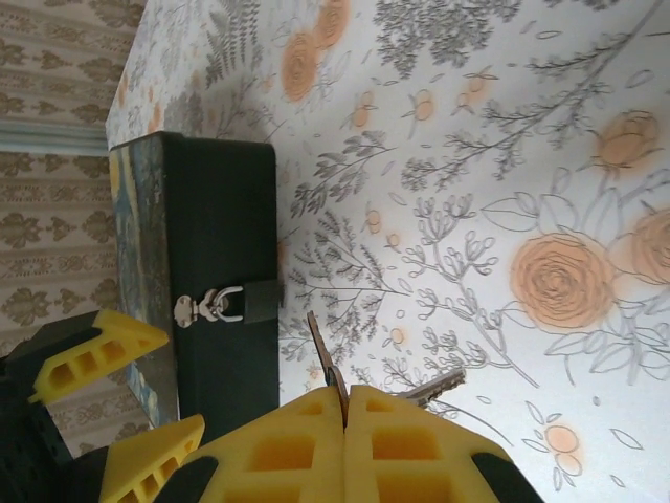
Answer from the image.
Prompt: If this photo were printed as a transparency, would the shackle seen at (225, 304) appear on the left or right when viewed face-down?
Response: Right.

Prompt: As the camera sees it, are both 'the gripper isn't right of the shackle seen at (225, 304)' and 'the shackle seen at (225, 304) isn't left of the gripper' true?
Response: No.

Prompt: Scanning the image from right to left, would you reach the small metal hasp seen at (188, 309) after or before the gripper?
Response: After.

